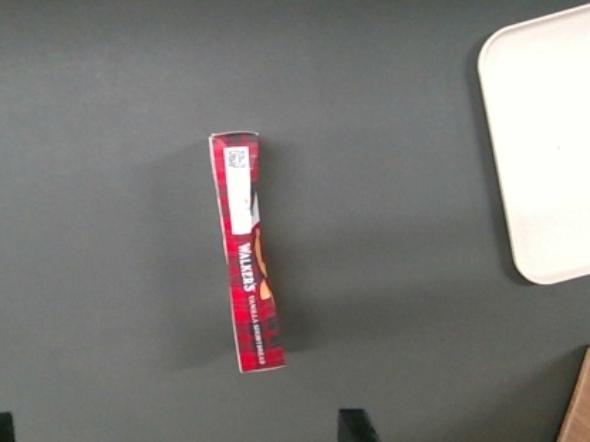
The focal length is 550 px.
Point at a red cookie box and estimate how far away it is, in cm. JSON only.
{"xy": [249, 253], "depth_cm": 46.7}
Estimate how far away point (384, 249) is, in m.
0.578
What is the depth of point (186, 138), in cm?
56.0
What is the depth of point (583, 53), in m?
0.541
